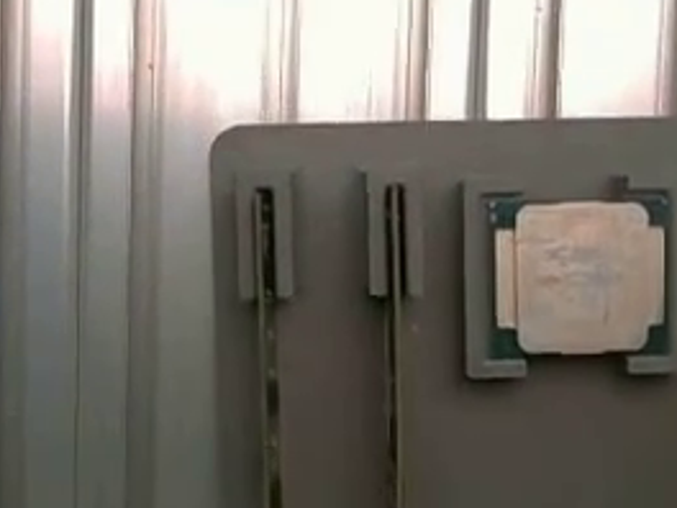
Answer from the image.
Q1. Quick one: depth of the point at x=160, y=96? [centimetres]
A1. about 30.6 centimetres

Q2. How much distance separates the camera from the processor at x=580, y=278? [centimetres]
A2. about 29.1 centimetres

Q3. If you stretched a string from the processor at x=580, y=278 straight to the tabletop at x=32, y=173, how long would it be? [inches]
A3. about 6.5 inches

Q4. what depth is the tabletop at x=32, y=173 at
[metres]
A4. about 0.303 metres

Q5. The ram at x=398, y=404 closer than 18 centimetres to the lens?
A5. nope

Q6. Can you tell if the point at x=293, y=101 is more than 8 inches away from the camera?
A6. yep

